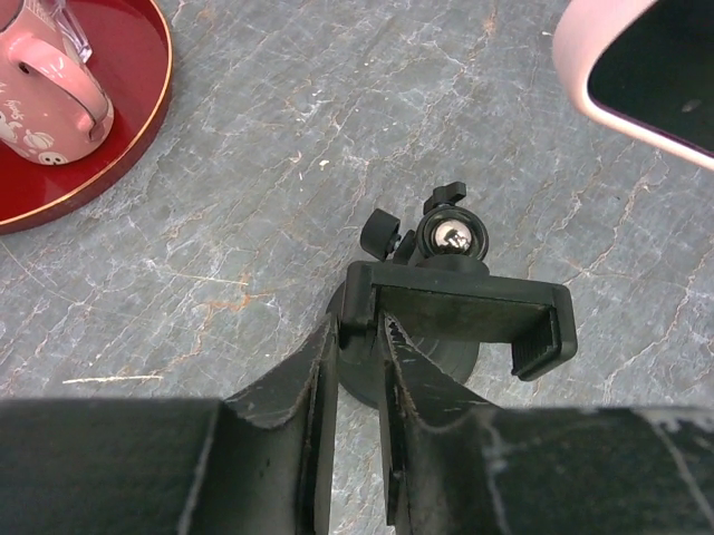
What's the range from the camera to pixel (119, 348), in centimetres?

Roughly 31.6cm from the viewpoint.

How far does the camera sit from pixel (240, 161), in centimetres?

That's 37.3cm.

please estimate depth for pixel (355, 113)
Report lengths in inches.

Maybe 15.5in.

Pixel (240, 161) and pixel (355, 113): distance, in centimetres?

Looks like 11.1cm.

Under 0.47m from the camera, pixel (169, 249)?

Yep.

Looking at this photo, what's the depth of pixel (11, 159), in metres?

Roughly 0.361m from the viewpoint.

